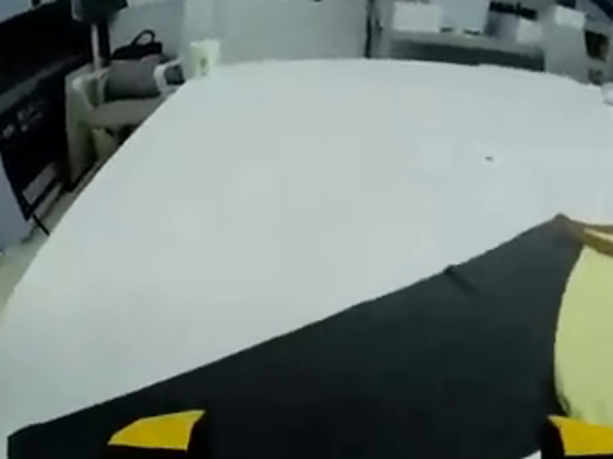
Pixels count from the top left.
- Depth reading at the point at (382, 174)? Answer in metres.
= 0.400
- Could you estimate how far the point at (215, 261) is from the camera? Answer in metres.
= 0.298
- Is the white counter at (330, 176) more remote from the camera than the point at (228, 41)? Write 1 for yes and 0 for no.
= 0
